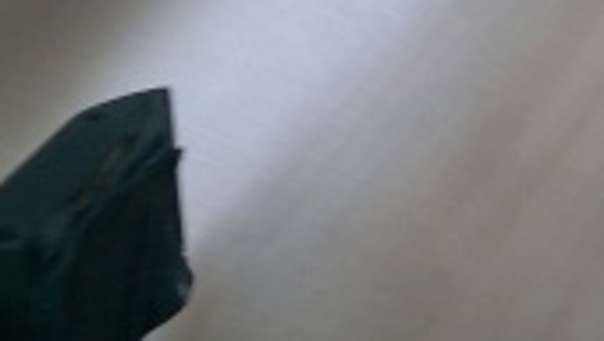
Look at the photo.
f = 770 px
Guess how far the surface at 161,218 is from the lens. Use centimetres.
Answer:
8.8 cm
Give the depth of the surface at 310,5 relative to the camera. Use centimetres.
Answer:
15.1 cm
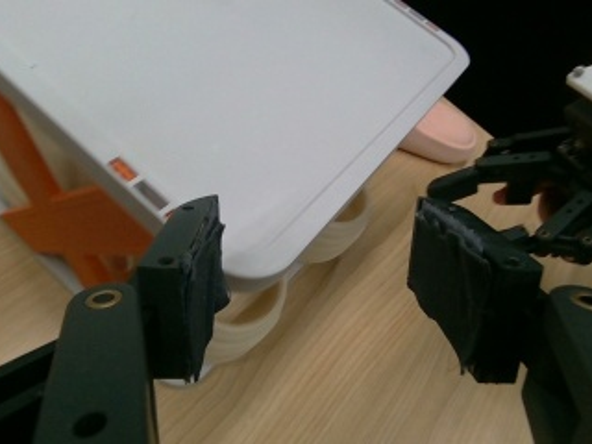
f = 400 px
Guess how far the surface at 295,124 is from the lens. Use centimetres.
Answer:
17.5 cm
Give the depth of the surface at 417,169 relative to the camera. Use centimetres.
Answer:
46.9 cm
